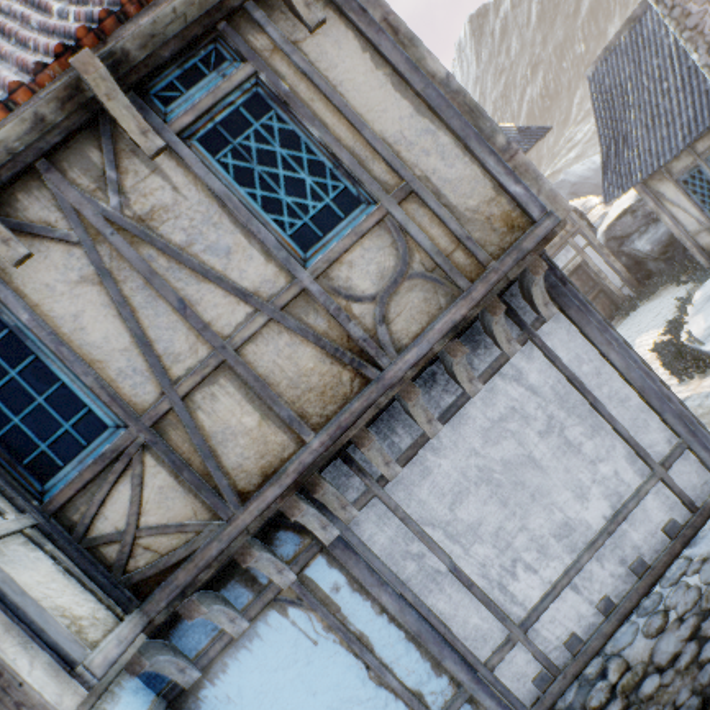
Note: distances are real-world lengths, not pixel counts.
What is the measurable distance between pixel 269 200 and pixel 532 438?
298 centimetres

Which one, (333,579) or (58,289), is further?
(333,579)

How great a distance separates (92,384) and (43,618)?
1.54 metres

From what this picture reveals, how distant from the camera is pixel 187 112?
13.5 ft

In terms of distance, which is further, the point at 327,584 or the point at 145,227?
the point at 327,584

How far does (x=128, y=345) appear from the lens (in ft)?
12.8

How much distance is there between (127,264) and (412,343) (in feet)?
7.00

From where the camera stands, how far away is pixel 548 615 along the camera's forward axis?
438 cm

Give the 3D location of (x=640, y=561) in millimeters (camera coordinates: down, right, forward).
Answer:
(1888, 2607, 4455)

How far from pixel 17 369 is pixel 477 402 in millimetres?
3517

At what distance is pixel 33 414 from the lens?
3.78 meters

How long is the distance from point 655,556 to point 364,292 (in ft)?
11.8

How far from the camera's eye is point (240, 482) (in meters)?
3.80

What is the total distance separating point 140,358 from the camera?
3882 millimetres

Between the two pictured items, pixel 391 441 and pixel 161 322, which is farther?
pixel 391 441

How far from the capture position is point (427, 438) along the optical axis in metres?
4.50

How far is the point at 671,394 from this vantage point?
4753mm

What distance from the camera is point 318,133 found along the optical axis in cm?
418

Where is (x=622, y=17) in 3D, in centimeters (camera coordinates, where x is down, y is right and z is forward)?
(-5052, 4049, 7959)

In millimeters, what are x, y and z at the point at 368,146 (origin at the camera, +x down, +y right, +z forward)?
(-1611, 123, 4236)

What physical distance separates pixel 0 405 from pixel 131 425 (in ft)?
2.83
